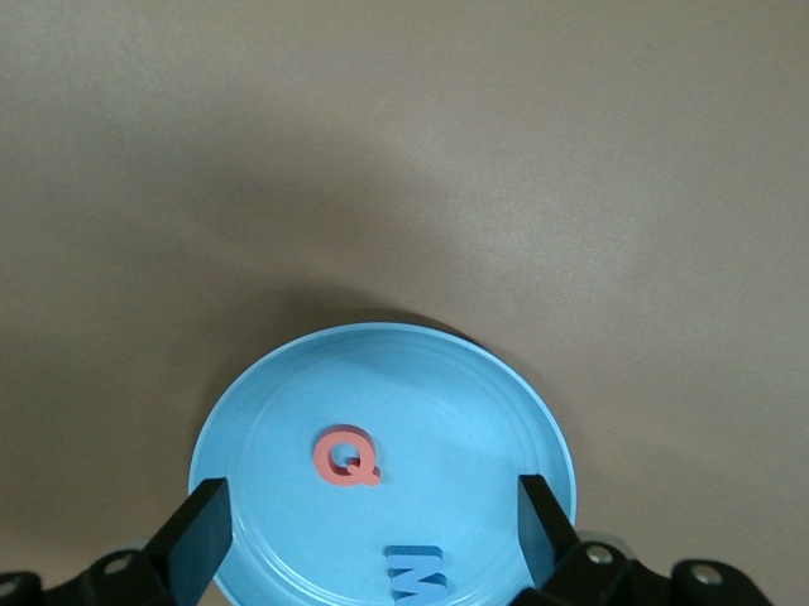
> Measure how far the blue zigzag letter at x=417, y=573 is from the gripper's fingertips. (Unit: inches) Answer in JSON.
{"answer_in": 6}
